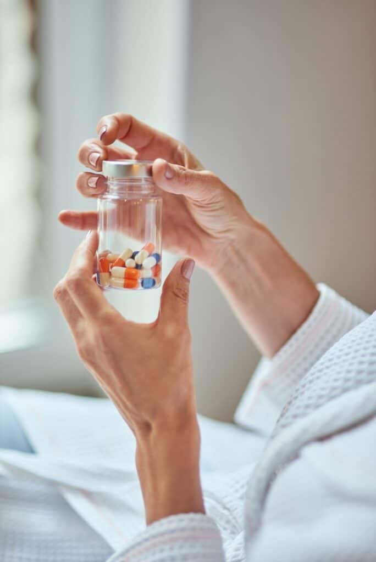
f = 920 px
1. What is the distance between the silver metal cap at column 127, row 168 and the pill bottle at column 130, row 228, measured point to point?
8.7 centimeters
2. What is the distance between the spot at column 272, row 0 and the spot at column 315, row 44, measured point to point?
7.1 centimeters
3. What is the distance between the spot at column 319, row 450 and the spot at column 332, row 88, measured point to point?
57.4 centimeters
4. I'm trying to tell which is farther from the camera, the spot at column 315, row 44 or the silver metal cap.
the spot at column 315, row 44
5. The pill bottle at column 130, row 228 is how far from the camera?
76.9 centimeters
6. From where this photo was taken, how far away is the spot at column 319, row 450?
54.9 centimeters
